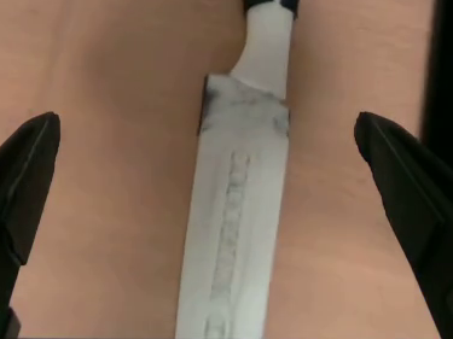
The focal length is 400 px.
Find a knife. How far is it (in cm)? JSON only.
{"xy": [245, 205], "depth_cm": 18.9}
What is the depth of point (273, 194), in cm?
19.3
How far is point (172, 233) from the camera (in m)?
0.20
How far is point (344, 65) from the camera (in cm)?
21.7
